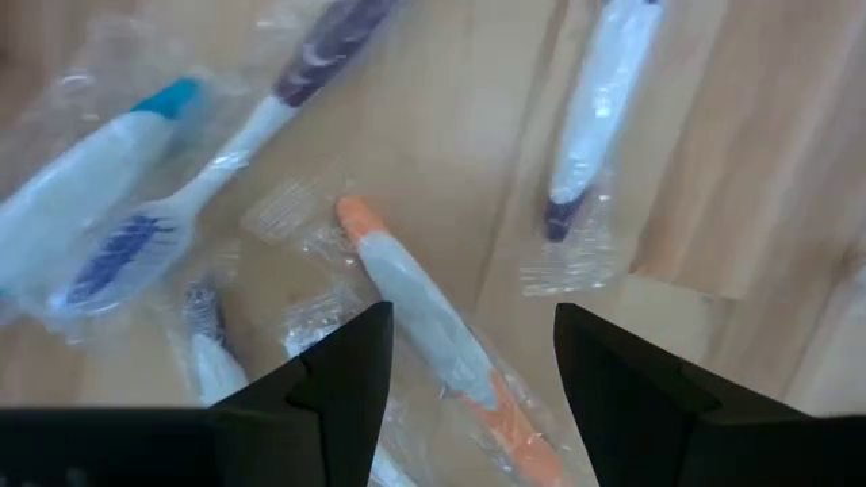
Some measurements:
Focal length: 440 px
**To aim at the blue-bristled toothbrush at pixel (68, 196), where should the TCP go, across and up or down? Roughly is fine.**
Left by 9 cm, then up by 3 cm.

**Along the line the hand is pointing, how far ahead of the fingertips does the orange-tipped toothbrush at pixel (447, 344) lie? Roughly is fine.**
1 cm.

